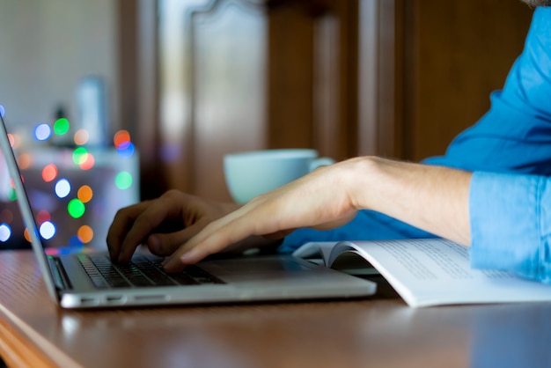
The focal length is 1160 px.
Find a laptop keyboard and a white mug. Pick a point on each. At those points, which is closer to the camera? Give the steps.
Laptop keyboard: pixel (140, 272), depth ≈ 88.2 cm
White mug: pixel (268, 170), depth ≈ 131.8 cm
Comparison: 88.2 < 131.8
Closer to the camera: laptop keyboard
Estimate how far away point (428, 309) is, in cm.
76.4
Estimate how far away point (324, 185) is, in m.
0.874
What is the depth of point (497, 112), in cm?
131.3
